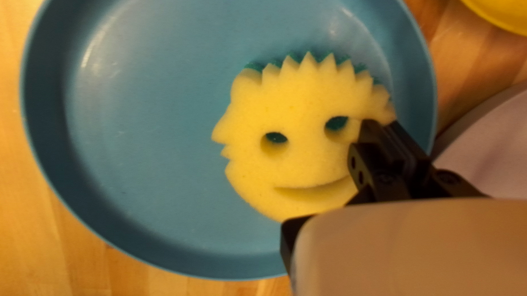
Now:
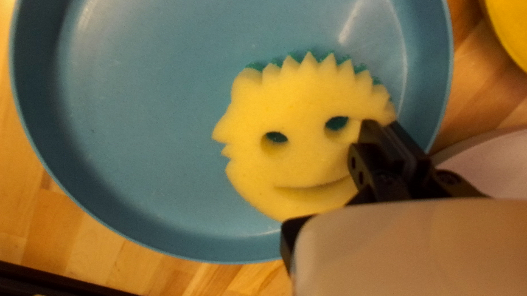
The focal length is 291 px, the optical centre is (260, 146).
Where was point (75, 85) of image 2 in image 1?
[107, 166]
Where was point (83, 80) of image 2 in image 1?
[112, 159]
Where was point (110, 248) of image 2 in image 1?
[177, 282]
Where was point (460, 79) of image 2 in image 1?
[452, 53]
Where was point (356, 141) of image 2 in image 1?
moved
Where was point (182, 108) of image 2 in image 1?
[197, 158]
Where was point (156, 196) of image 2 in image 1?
[200, 233]
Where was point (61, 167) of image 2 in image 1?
[117, 233]
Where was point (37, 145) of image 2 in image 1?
[93, 222]
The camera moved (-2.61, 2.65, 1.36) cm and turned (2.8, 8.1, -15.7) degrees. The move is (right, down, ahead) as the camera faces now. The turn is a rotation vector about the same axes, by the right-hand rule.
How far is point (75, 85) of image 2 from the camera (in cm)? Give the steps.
Same point in image 1: (107, 166)
Lens distortion: small
With the camera's turn undone = (107, 166) rotated by (-2.8, -8.1, 15.7) degrees = (48, 131)
Shift in y = 131 - 85 = 46 px
Pixels from centre = 131 - 146 = -15 px
Depth = (focal length * move down - pixels from centre * move ahead) / shift = (291 * 2.65 - (-15) * 1.36) / 46 = (771.15 - (-20.4)) / 46 = 791.55 / 46 = 17.2 cm
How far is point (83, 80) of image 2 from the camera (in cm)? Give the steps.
Same point in image 1: (112, 159)
Lens distortion: small
With the camera's turn undone = (112, 159) rotated by (-2.8, -8.1, 15.7) degrees = (57, 125)
Shift in y = 125 - 80 = 45 px
Pixels from centre = 125 - 146 = -21 px
Depth = (focal length * move down - pixels from centre * move ahead) / shift = (291 * 2.65 - (-21) * 1.36) / 45 = (771.15 - (-28.56)) / 45 = 799.71 / 45 = 17.8 cm
